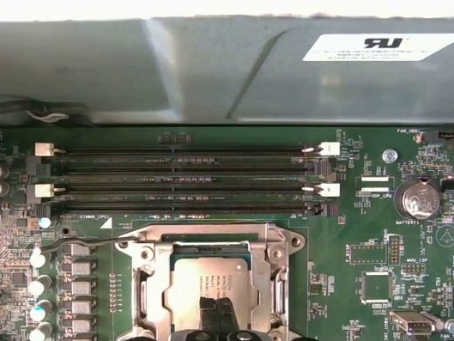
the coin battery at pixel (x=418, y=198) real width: 2 cm.
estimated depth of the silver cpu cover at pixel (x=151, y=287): 18 cm.
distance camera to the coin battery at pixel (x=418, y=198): 18 cm.
